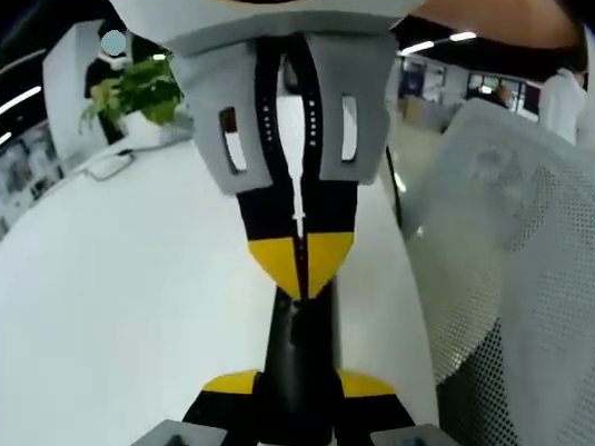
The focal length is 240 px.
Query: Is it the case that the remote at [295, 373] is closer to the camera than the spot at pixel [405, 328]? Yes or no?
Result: yes
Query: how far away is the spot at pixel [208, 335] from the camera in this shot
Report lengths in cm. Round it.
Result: 14
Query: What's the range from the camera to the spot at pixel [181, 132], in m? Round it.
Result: 0.55
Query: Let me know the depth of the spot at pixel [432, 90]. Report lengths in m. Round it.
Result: 3.36
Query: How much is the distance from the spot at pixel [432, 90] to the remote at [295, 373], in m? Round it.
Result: 4.86
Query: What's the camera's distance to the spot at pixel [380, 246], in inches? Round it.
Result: 8
